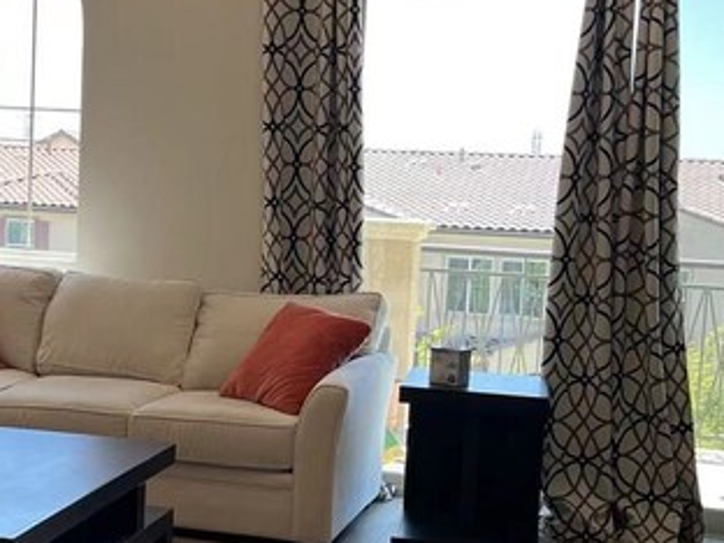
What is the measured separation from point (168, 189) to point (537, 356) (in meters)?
1.74

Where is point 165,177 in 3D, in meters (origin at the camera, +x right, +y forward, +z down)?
(-0.83, 5.67, -0.40)

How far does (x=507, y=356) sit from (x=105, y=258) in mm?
1788

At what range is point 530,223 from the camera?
565 centimetres

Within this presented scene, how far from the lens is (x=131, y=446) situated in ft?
12.9

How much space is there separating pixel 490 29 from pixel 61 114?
1.94 m

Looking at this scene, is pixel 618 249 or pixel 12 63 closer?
pixel 618 249

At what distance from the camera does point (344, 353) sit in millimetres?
4850

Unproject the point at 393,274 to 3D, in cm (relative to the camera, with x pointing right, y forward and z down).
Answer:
(13, 584, 2)

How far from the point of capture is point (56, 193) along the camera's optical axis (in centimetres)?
605

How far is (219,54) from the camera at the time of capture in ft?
18.3

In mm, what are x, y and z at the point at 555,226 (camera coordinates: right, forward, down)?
(724, 5185, -169)

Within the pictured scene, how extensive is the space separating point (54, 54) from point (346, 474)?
8.18ft

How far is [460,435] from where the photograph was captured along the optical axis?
5009mm

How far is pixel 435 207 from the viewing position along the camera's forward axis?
574 centimetres

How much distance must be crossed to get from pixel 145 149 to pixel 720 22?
7.68ft

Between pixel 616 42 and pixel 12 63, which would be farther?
pixel 12 63

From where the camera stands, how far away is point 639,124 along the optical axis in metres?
5.06

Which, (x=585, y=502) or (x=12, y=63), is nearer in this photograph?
(x=585, y=502)

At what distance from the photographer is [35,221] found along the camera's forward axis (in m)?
6.07

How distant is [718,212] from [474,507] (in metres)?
1.56
